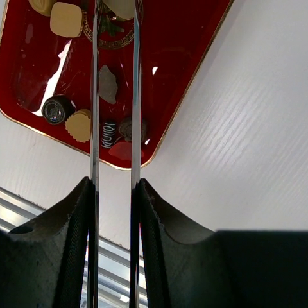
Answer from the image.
Query: Determine the axial distance between the fingertips and the chocolate near (66, 18). (in inches)
Result: 5.4 inches
Query: 2.1 inches forward along the gripper axis — would that still leave it short of the red tray near (183, 58)?
Result: Yes
Query: Is the red tray near (183, 58) to your left, gripper-wise?
Result: No
Query: Sideways adjustment for the chocolate near (66, 18), in inches?
Result: 1.7 inches left
